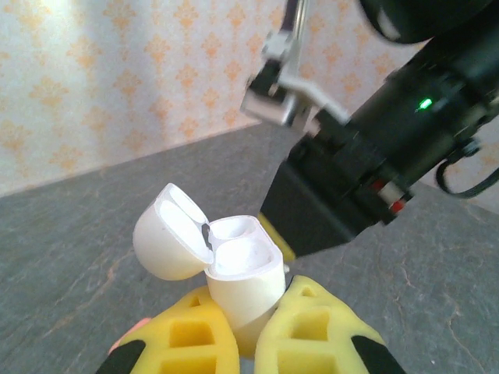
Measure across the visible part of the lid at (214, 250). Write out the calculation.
True span ≈ 3.3 cm
Edges: (138, 219), (264, 271)
Span in pixels = √((264 - 138)² + (271 - 219)²) = 136 px
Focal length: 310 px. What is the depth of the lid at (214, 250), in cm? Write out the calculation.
Distance = focal length × true span / span in pixels = 310 × 3.3 / 136 = 7.5 cm
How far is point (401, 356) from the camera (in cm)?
35.0
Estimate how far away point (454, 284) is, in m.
0.451
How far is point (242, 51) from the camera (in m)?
0.786
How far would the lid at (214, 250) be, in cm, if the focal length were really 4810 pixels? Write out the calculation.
Distance = focal length × true span / span in pixels = 4810 × 3.3 / 136 = 116.7 cm
